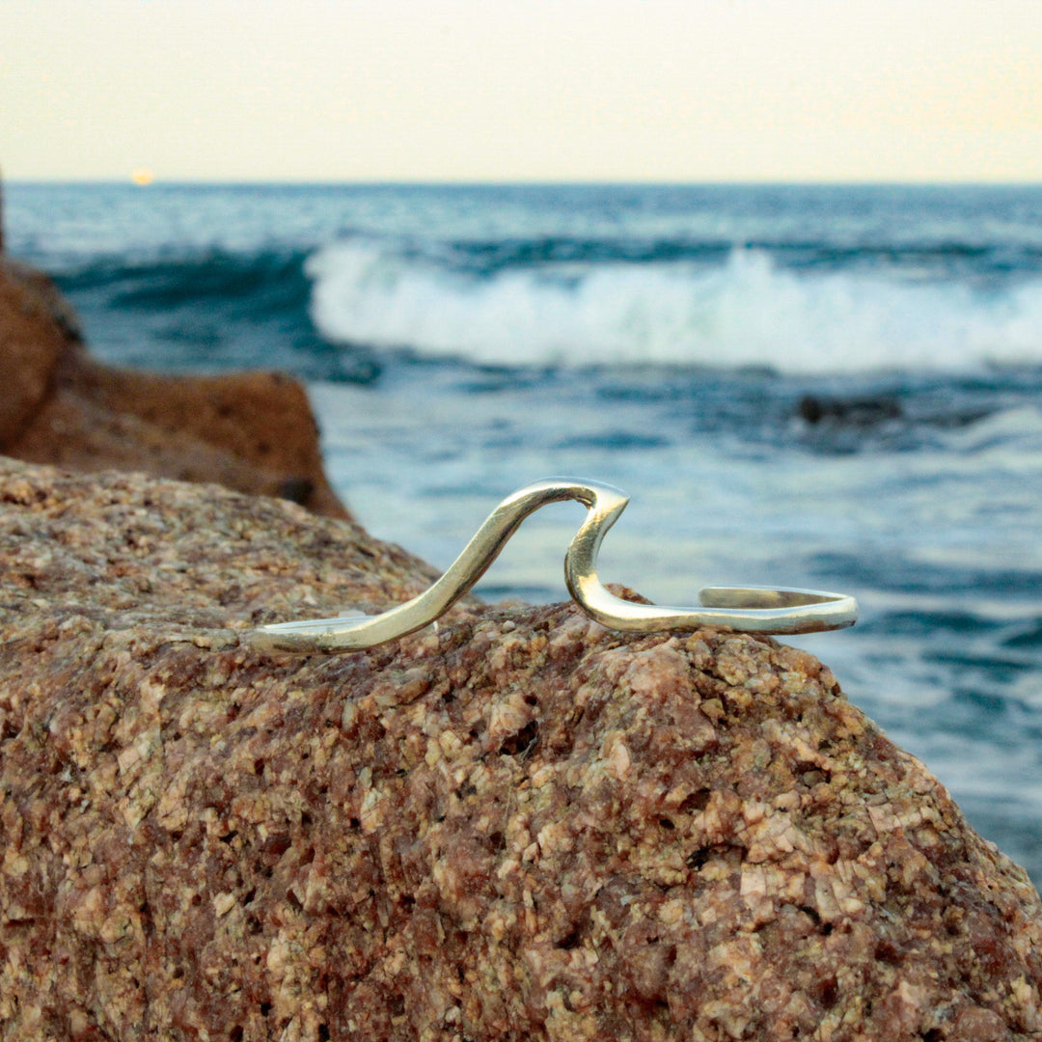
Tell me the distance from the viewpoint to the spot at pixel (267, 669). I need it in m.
Around 0.200 metres
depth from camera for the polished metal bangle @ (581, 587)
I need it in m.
Around 0.185 metres
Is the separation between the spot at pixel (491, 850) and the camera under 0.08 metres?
No
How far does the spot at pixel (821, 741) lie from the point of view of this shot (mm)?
Around 176 millimetres
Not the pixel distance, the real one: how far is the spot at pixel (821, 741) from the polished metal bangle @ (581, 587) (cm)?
Around 2.9 centimetres
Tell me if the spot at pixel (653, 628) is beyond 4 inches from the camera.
Yes
